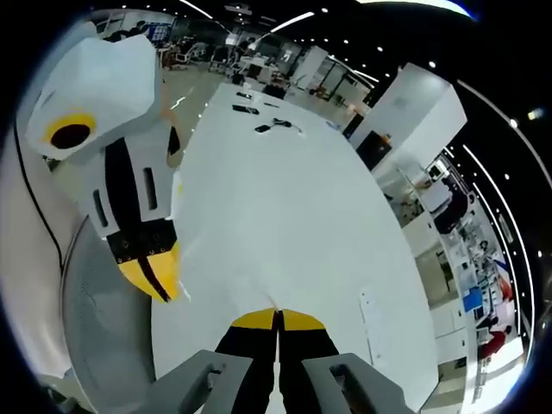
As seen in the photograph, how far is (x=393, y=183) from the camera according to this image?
2.449 meters

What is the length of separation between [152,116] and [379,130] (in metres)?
3.126

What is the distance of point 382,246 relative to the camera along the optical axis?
73.1 cm

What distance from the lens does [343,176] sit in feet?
3.063

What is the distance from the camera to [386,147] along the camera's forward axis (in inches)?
81.49

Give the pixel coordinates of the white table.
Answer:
(285, 197)

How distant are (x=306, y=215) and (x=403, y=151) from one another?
2.413 m

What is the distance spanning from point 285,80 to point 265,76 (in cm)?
94.9

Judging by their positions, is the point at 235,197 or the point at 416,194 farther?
the point at 416,194

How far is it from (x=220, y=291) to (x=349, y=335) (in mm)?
376

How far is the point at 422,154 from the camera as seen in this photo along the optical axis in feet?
6.599

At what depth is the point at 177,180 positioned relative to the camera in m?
0.097

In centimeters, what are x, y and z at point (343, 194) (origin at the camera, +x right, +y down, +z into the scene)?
(31.4, -13.0, 81.2)

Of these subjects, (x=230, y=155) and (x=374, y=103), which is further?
(x=374, y=103)

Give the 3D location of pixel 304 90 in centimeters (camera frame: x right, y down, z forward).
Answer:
(93.0, -449.3, 502.0)

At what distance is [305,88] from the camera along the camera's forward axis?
4956mm

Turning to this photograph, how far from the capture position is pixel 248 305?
0.369 meters
